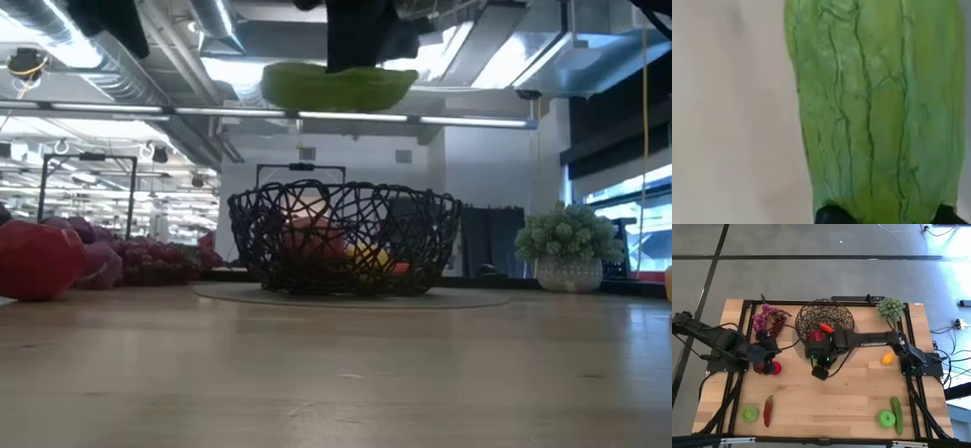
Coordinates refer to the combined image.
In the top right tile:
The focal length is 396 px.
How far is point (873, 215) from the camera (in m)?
0.09
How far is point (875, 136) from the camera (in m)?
0.09
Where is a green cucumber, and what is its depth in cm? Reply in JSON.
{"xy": [875, 129], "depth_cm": 8.6}
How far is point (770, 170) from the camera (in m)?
0.29
